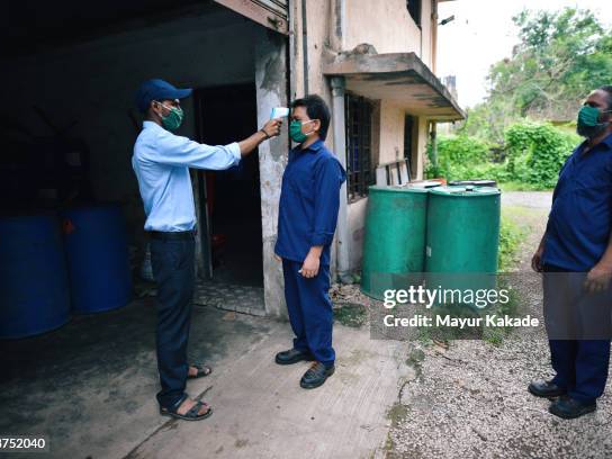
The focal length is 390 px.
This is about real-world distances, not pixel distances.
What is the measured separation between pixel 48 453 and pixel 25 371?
1119 mm

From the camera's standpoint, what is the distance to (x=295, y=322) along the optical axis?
10.0 ft

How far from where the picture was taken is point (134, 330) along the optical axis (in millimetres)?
3717

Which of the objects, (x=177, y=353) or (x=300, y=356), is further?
(x=300, y=356)

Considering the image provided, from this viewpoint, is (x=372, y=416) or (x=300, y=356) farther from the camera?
(x=300, y=356)

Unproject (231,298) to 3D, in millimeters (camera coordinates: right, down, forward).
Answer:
(-836, 774, 4372)

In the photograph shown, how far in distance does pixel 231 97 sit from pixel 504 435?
4636 millimetres

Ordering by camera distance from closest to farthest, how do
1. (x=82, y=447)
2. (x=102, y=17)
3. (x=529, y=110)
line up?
(x=82, y=447) → (x=102, y=17) → (x=529, y=110)

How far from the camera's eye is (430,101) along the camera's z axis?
6.85 meters

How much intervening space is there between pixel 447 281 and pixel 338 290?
47.6 inches

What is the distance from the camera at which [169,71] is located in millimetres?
4447

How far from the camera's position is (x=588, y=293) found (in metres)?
2.26

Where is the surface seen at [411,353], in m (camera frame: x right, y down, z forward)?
(0.87, 1.03, 3.23)

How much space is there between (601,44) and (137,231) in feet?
107

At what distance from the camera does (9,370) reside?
305 centimetres

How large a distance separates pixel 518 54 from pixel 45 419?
34.7 meters

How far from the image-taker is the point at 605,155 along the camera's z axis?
2.16 meters

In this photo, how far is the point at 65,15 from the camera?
3.68m

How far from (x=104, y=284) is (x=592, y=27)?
33863mm

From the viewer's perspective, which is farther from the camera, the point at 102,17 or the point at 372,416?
the point at 102,17

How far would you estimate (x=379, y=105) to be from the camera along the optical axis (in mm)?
6349

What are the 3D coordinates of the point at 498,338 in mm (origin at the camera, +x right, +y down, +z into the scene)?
(1731, 974, 3492)

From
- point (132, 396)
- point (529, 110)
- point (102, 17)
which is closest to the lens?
point (132, 396)
